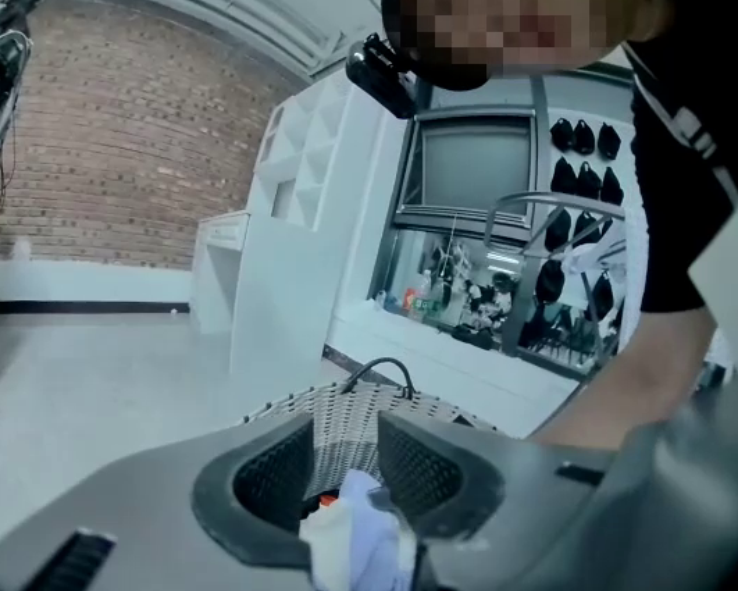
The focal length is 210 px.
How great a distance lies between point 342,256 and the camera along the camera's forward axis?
3.909 feet

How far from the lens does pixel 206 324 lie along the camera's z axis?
1122 mm

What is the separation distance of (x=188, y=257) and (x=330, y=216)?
50.30 inches

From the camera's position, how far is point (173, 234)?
3.827 ft

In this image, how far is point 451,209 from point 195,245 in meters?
1.895

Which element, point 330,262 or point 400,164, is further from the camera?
point 400,164

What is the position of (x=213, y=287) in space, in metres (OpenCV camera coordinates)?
(-0.989, -0.062, 1.119)

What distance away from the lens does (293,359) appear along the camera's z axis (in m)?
1.077

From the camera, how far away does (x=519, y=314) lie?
986 mm

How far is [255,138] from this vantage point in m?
1.461

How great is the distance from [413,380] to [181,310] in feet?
5.907

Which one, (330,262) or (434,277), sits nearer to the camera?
(330,262)

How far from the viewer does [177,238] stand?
120.4 centimetres

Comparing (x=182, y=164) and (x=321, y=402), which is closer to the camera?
(x=321, y=402)

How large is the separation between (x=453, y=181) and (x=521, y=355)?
48.97 inches

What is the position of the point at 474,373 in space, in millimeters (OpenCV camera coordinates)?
(506, 363, 907)

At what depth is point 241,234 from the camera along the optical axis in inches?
28.24
